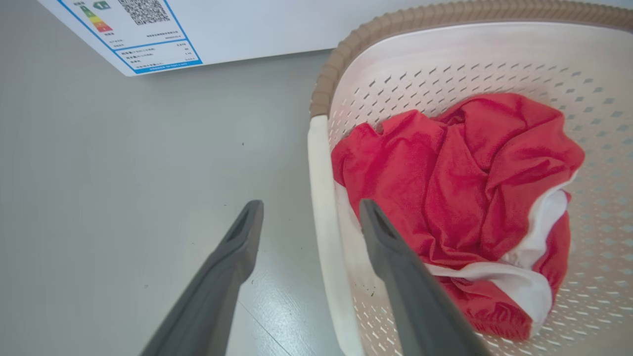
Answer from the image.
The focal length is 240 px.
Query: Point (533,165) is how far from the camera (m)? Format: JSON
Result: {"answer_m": 0.178}
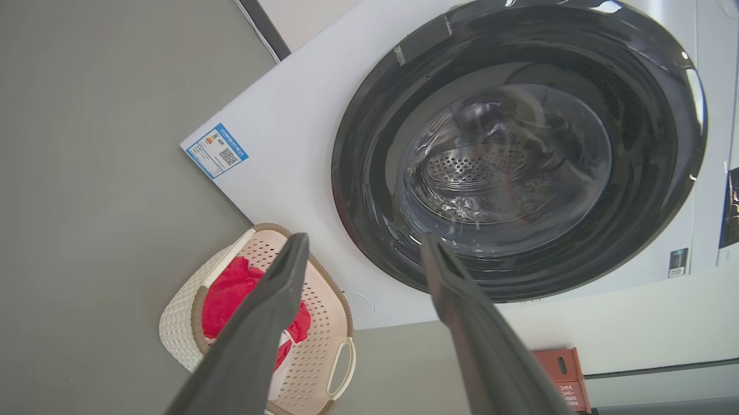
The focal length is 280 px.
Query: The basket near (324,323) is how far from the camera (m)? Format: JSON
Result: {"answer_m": 0.558}
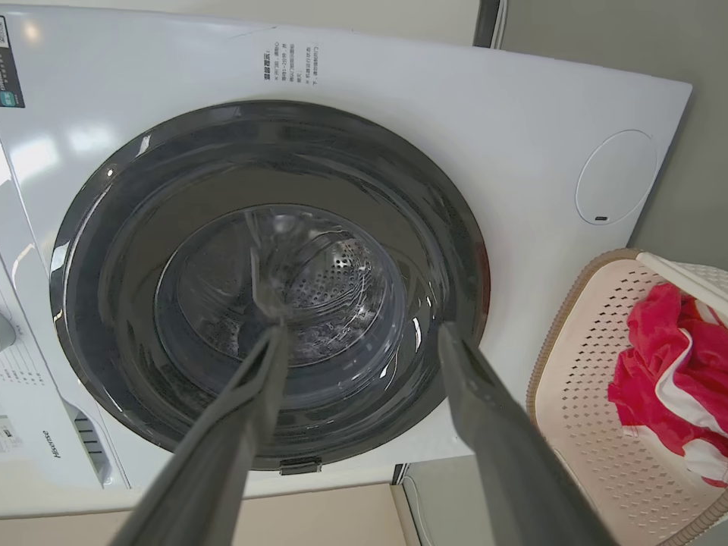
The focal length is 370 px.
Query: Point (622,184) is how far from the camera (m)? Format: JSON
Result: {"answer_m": 0.427}
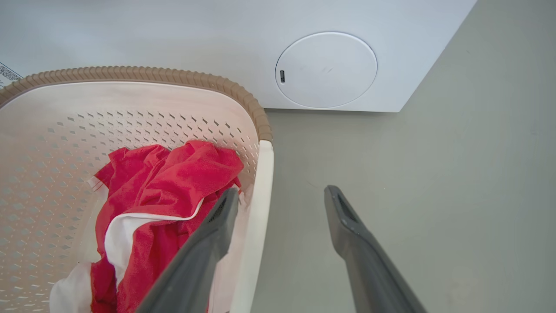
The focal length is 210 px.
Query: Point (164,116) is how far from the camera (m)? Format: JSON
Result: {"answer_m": 0.213}
